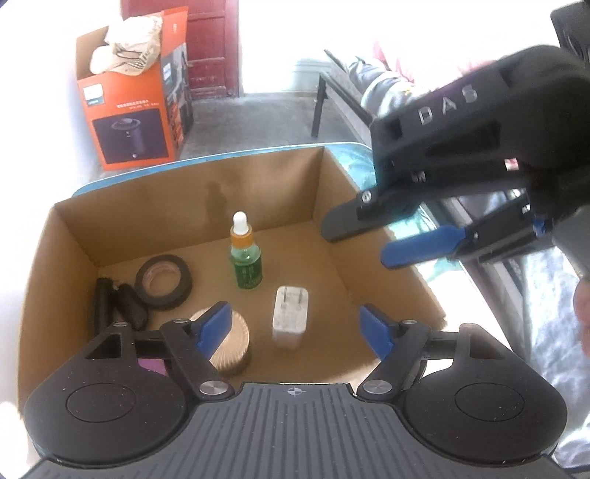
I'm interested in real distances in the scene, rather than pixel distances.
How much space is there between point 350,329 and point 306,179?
177 mm

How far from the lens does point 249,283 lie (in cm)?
29.3

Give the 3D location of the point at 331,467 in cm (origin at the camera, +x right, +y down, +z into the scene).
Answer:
(0.6, 4.1, 3.8)

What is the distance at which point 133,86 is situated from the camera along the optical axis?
2.892 feet

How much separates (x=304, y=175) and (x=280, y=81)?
1833 millimetres

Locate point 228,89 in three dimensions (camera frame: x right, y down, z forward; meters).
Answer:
(-0.488, -1.110, 1.732)

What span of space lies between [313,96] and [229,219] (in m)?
1.877

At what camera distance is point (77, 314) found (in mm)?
216

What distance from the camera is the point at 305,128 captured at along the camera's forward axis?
1529mm

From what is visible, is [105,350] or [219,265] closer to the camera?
[105,350]

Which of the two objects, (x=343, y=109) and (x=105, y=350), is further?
(x=343, y=109)

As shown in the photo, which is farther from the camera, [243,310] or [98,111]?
[98,111]

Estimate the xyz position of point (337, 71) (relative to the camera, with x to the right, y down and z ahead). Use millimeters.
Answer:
(170, -712, 976)

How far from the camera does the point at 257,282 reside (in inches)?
11.77

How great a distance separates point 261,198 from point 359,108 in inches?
27.46

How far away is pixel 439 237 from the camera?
150 mm

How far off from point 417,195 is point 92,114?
4.676 ft

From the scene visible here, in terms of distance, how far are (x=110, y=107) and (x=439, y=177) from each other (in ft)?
4.463

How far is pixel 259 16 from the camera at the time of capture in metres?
1.347

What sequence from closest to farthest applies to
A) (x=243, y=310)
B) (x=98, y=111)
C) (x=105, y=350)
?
(x=105, y=350) < (x=243, y=310) < (x=98, y=111)

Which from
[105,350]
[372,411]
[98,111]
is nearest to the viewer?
[372,411]

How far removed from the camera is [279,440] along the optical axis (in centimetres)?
4.5

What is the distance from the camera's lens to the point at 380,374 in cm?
6.8
